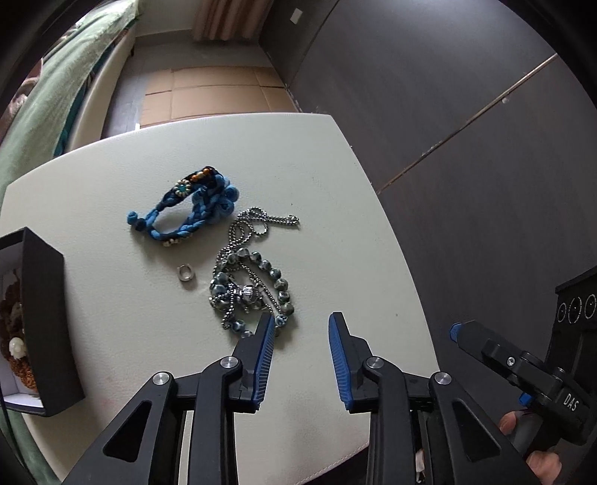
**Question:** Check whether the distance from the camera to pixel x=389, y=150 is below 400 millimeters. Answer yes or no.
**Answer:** no

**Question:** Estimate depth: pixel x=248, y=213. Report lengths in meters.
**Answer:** Roughly 0.178 meters.

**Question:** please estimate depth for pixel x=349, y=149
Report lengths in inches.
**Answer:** Roughly 9.7 inches from the viewpoint.

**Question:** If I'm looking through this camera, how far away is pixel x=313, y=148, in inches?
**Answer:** 9.0 inches or so.

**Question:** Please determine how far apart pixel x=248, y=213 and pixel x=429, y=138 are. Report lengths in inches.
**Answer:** Roughly 20.4 inches.

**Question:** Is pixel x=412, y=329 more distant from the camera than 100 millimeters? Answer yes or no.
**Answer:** yes

